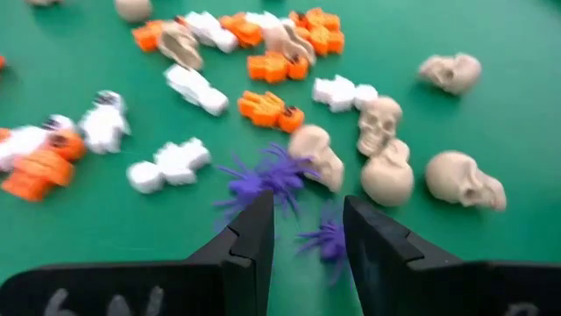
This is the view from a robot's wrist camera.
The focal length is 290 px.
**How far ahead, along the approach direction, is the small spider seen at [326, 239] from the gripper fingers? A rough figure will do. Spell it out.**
Nine millimetres.

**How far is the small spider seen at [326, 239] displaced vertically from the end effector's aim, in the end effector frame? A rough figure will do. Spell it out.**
Twenty-two millimetres down.

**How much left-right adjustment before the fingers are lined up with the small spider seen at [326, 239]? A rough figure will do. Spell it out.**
Nine millimetres right.

